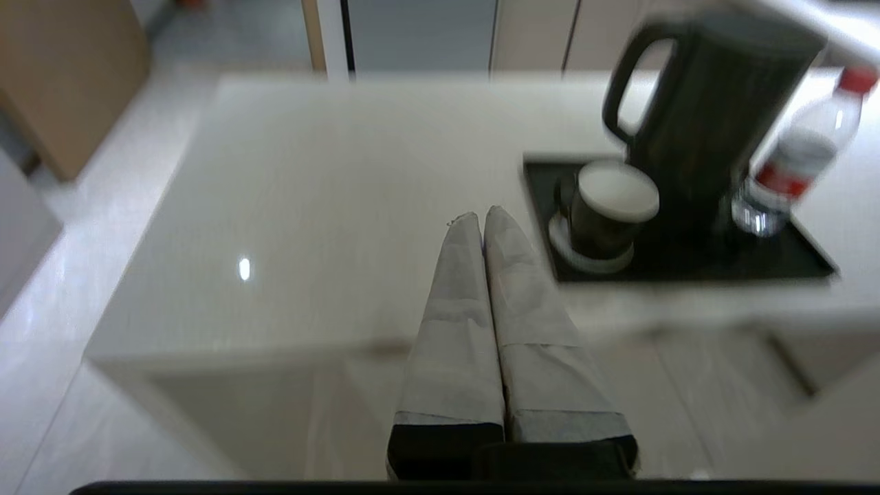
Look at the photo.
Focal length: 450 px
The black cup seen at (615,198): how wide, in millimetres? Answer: About 104 millimetres across.
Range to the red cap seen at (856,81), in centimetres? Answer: Somewhere near 45.9 centimetres.
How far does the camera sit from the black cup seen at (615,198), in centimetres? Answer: Somewhere near 49.4 centimetres.
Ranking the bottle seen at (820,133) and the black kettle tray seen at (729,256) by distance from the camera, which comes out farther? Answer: My answer is the black kettle tray.
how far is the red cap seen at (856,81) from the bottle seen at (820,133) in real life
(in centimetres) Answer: 6.6 centimetres
